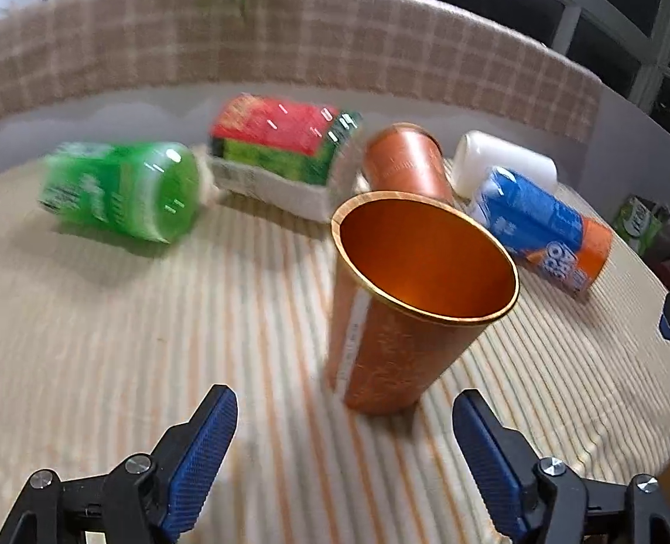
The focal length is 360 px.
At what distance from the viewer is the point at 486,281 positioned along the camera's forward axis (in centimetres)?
14.0

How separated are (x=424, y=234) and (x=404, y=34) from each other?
31.8cm

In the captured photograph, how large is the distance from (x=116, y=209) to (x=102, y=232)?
4.7 cm

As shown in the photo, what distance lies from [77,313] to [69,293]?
0.065 ft

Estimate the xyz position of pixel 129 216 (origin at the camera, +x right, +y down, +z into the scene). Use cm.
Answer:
(-12.4, -3.5, 19.2)

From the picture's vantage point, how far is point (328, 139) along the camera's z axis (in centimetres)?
21.1

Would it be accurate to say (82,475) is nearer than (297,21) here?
Yes

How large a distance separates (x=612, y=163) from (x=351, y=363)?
72.6cm

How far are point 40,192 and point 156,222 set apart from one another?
111 millimetres

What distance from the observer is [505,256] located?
0.132 metres

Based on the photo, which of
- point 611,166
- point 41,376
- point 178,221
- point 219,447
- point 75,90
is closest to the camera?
point 219,447

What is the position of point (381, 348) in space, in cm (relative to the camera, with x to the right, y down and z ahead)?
(1.6, 2.6, 12.1)

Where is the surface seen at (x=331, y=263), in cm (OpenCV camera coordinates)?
(-0.2, -0.6, 23.7)

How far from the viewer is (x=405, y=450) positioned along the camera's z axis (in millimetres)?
149

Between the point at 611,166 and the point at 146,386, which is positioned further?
the point at 611,166

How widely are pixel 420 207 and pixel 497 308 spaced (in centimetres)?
5.4

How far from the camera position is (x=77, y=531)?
0.048m

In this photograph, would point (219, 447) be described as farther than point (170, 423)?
No

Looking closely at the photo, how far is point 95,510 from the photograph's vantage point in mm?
51

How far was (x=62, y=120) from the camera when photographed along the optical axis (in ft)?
0.997

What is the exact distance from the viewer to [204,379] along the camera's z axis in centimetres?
15.9

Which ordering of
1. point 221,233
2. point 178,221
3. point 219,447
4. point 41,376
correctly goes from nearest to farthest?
1. point 219,447
2. point 41,376
3. point 178,221
4. point 221,233

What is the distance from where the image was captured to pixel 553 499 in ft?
0.178
